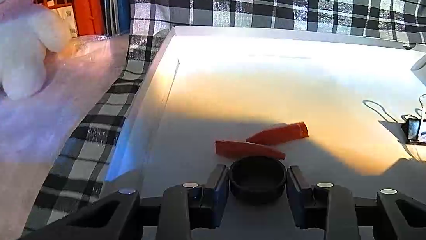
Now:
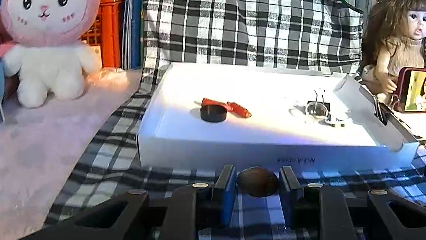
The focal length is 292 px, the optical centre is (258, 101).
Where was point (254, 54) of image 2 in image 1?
[304, 10]
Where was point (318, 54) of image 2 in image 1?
[392, 13]
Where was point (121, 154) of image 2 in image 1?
hidden
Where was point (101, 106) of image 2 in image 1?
[62, 111]
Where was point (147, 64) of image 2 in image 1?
[136, 30]
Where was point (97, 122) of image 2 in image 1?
[51, 150]
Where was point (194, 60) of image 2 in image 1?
[209, 21]
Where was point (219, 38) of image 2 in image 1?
out of view
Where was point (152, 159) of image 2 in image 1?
out of view
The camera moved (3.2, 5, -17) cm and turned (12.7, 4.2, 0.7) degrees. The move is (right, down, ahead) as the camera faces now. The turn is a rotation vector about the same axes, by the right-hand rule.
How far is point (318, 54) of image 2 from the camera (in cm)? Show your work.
Match in image 1: (392, 13)
Lens distortion: too large to triangulate
Estimated depth ≈ 52.6 cm
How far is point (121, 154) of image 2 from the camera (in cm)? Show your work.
Match in image 1: hidden, so can't triangulate
Estimated depth ≈ 27.1 cm
